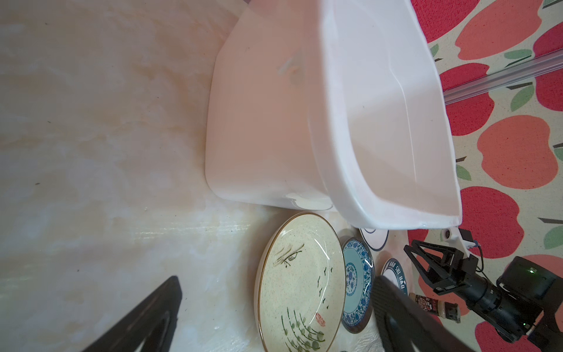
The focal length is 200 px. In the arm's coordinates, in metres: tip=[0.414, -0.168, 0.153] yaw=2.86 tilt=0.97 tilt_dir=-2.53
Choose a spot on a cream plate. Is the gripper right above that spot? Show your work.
Cream plate: at (300, 286)
Spot straight below the gripper: (184, 253)
Offset right in the picture ≈ 0.161 m
Offset up in the picture ≈ -0.056 m
Picture right, in the arm's axes = (cos(yaw), sin(yaw)) = (cos(2.86), sin(2.86)) = (-0.961, 0.278)
Picture up, in the arm's axes = (-sin(yaw), cos(yaw)) = (-0.278, -0.961)
Move = offset right × picture right + offset up × picture up = 0.161 × (-0.961, 0.278) + (-0.056) × (-0.278, -0.961) = (-0.139, 0.099) m
New position = tip + move = (0.414, -0.168) + (-0.139, 0.099) = (0.275, -0.069) m
Length of the move = √((-0.139)² + 0.099²) = 0.171 m
Lined up (within 0.02 m)? 0.171 ≥ 0.02, so no
